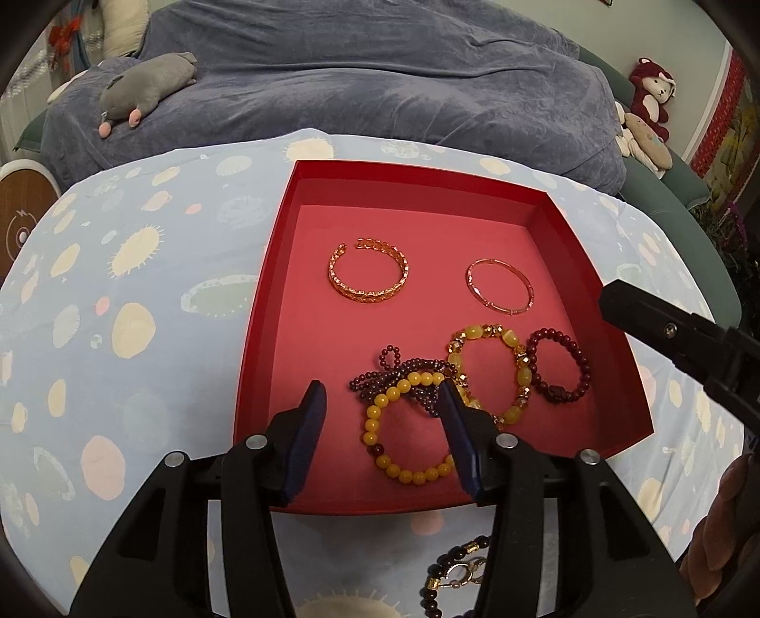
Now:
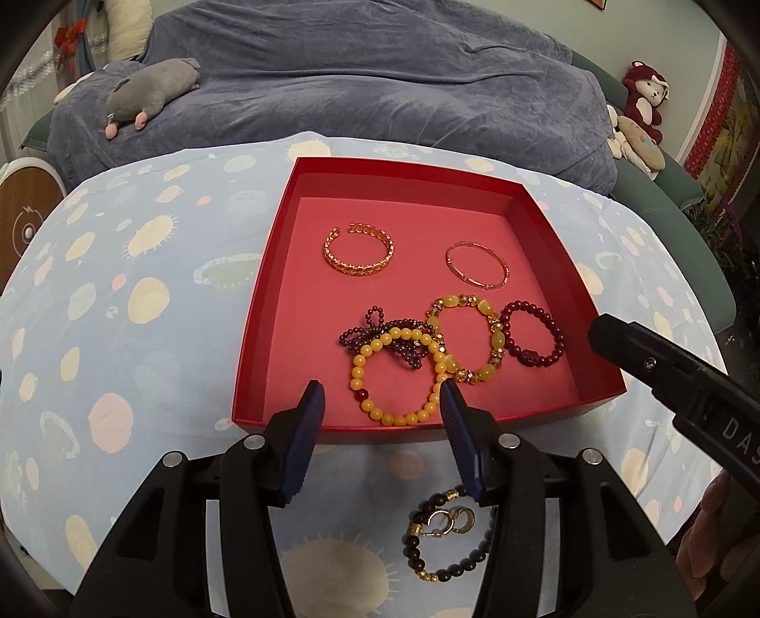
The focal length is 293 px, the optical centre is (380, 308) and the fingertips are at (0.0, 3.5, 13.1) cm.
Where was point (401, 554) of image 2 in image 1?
[418, 605]
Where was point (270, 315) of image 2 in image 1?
[270, 344]
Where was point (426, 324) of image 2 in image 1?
[447, 363]
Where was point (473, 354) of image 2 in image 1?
[498, 395]
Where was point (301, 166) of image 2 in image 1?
[301, 170]
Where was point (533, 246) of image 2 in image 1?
[557, 261]
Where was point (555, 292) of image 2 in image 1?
[582, 317]
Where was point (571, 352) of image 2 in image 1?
[597, 384]
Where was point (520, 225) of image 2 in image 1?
[543, 237]
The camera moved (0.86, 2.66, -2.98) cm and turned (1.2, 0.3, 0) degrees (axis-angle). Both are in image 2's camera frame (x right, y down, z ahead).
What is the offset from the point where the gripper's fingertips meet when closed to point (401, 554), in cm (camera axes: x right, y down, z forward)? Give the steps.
In image 1: (418, 605)
Lens distortion: too large to triangulate
Depth ≈ 12.3 cm
Right of the camera ≈ 1.2 cm
Down from the camera ≈ 14.0 cm
Offset = (right, down, depth) - fingertips = (1.2, 14.0, 12.3) - (0.0, 3.5, 13.1) = (1.2, 10.5, -0.8) cm
Is that point where the fingertips would close? no
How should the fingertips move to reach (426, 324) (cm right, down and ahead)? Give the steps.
In image 1: (447, 363)
Lens distortion: small
Without the rotation = (447, 363) rotated by (-1.2, -0.3, 0) degrees = (446, 369)
Shift in y = 369 - 324 = 45 px
Pixels from centre = 369 - 308 = 61 px
Depth = (focal length * move down - pixels from centre * move ahead) / shift = (293 * 2.66 - 61 * (-2.98)) / 45 = (779.38 - (-181.78)) / 45 = 961.16 / 45 = 21.4 cm
Right of the camera = (x - centre x) * depth / focal length = (426 - 380) * 21.4 / 293 = 3.4 cm
Down from the camera = (y - centre y) * depth / focal length = (324 - 308) * 21.4 / 293 = 1.2 cm
Offset = (right, down, depth) - fingertips = (3.4, 1.2, 21.4) - (0.0, 3.5, 13.1) = (3.4, -2.3, 8.3) cm
Is that point where the fingertips would close? no
